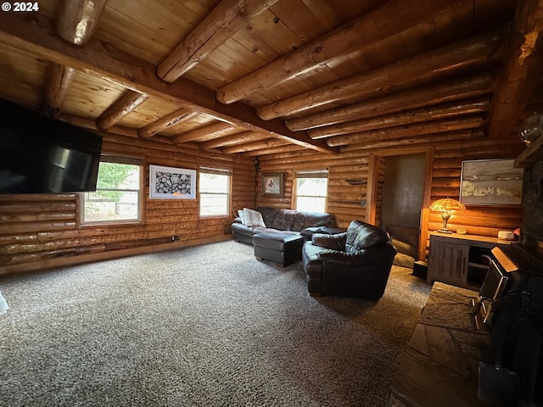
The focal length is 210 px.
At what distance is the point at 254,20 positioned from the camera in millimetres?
1448

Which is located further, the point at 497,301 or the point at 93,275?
the point at 93,275

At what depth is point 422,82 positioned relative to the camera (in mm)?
2172

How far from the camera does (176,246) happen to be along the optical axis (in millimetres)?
5027

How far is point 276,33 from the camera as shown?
1.56 meters

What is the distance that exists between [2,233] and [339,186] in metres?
5.94

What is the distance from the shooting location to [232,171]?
6.09 metres

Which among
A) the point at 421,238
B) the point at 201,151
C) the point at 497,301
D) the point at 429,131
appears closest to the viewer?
the point at 497,301

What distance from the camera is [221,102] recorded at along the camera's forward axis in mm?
2490

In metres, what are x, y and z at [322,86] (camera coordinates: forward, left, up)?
(2.28, -0.55, 1.25)

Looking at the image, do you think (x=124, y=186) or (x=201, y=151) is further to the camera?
(x=201, y=151)

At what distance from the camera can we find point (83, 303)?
8.00ft

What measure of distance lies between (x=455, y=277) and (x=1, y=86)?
20.7 ft

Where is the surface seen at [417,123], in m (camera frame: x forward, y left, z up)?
(3.26, -2.23, 1.22)

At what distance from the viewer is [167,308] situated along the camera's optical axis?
2.39 m

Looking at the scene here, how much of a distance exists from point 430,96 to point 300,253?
3097 mm

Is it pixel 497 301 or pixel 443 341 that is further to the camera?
pixel 443 341

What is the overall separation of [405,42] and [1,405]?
3.58 metres

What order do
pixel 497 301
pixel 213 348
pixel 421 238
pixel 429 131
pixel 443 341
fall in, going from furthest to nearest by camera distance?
pixel 421 238, pixel 429 131, pixel 213 348, pixel 443 341, pixel 497 301

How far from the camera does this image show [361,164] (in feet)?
15.1

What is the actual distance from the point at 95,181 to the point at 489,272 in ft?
16.0

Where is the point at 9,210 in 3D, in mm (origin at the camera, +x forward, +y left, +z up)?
(3215, 3941, -109)

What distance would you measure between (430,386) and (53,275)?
4576mm
